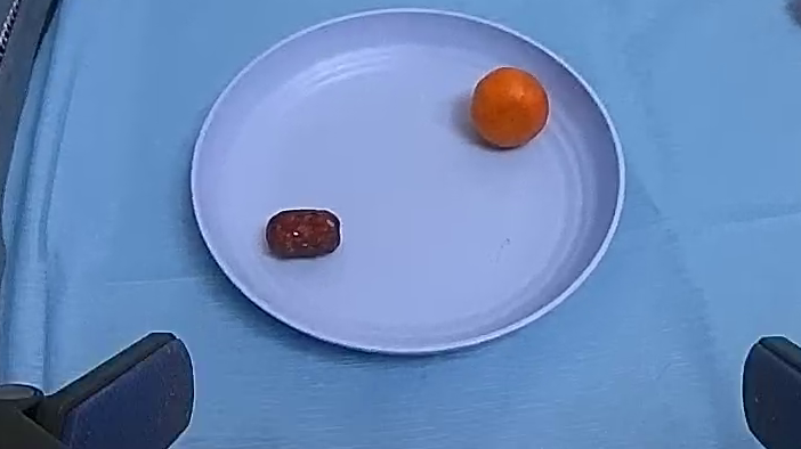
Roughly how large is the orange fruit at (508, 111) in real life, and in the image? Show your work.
Real size ≈ 4.0 cm
Opposite edges: (508, 66), (508, 149)
Apparent size = 149 − 66 = 83 px
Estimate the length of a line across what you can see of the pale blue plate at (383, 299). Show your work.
Real size ≈ 19.9 cm
Opposite edges: (191, 182), (623, 182)
Apparent size = 623 − 191 = 432 px
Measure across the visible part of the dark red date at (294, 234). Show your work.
Real size ≈ 3.3 cm
Opposite edges: (265, 234), (340, 234)
Apparent size = 340 − 265 = 75 px
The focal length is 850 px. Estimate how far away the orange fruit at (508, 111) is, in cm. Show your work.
Distance from the camera = focal length × real size / apparent size = 850 × 4.0 / 83 = 41.0 cm
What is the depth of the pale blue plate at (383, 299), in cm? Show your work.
Distance from the camera = focal length × real size / apparent size = 850 × 19.9 / 432 = 39.2 cm
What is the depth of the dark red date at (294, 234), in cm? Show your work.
Distance from the camera = focal length × real size / apparent size = 850 × 3.3 / 75 = 37.4 cm
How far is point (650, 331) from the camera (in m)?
0.36
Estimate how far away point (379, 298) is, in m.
0.36
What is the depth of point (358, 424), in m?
0.33
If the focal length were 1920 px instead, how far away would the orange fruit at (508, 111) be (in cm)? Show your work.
Distance from the camera = focal length × real size / apparent size = 1920 × 4.0 / 83 = 92.5 cm
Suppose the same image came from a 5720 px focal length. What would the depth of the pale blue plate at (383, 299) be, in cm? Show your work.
Distance from the camera = focal length × real size / apparent size = 5720 × 19.9 / 432 = 263.5 cm
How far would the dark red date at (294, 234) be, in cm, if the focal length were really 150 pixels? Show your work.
Distance from the camera = focal length × real size / apparent size = 150 × 3.3 / 75 = 6.6 cm
